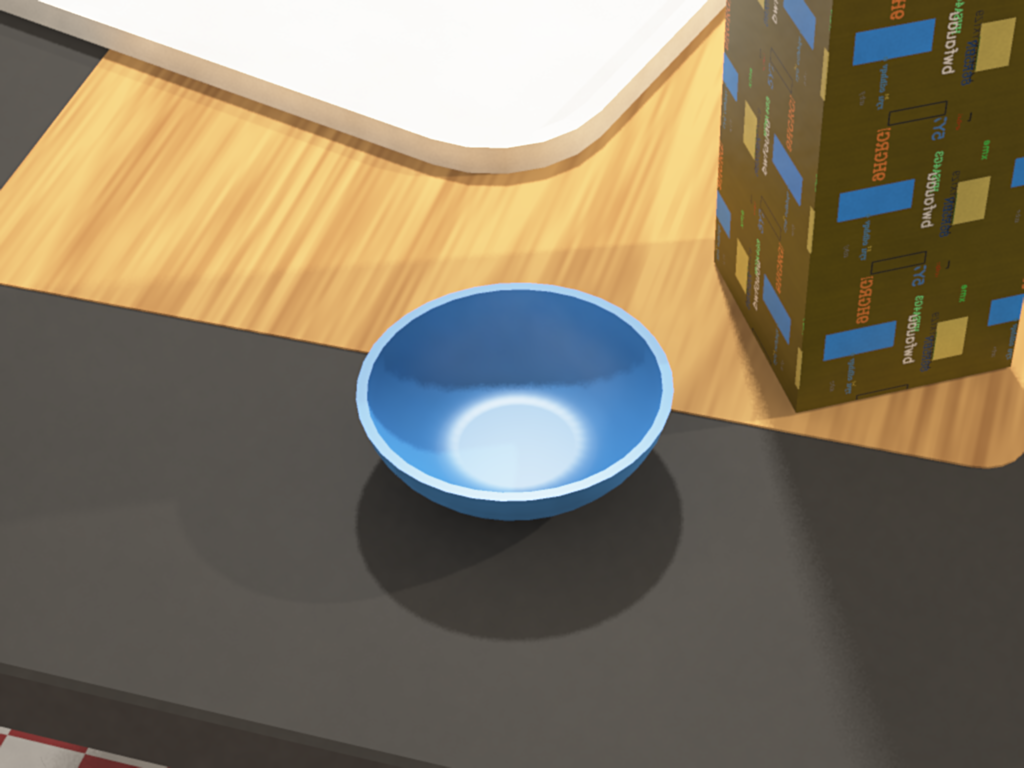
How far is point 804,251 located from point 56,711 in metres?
0.240

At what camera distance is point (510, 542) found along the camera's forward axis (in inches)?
23.09

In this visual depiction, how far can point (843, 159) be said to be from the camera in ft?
1.827

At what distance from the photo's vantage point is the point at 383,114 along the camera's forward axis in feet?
2.351

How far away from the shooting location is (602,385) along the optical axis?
61.7 centimetres

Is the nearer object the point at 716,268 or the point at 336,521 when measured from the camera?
the point at 336,521

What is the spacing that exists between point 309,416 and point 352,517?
4.4 cm

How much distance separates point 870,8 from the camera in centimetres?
52.5

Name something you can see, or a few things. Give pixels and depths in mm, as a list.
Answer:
- bowl [515, 399]: 622 mm

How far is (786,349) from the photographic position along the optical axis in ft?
2.018

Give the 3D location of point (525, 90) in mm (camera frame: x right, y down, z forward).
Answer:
(5, -104, 738)

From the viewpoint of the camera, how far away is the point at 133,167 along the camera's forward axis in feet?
2.353

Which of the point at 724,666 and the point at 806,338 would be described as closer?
the point at 724,666

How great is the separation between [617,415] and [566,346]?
0.029m

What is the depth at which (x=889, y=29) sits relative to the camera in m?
0.532

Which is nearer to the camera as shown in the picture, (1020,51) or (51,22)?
(1020,51)

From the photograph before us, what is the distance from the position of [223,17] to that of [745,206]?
248 mm

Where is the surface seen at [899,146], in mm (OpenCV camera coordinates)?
(104, -64, 559)
